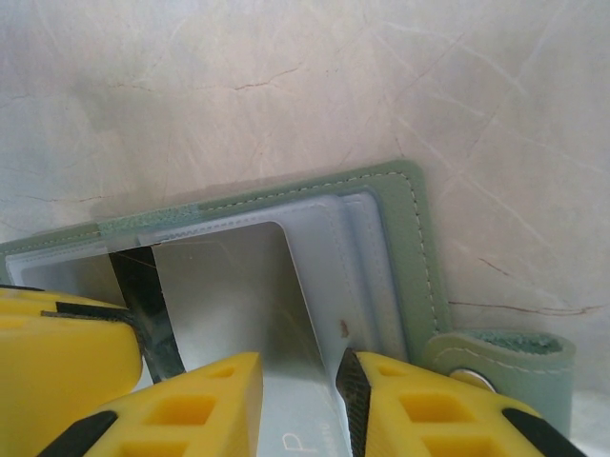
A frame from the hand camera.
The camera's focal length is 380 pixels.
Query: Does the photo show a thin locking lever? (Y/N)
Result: N.
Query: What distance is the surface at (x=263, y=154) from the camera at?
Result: 9.3 cm.
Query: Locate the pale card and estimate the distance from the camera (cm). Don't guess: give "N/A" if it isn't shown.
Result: (x=229, y=286), 10.4 cm
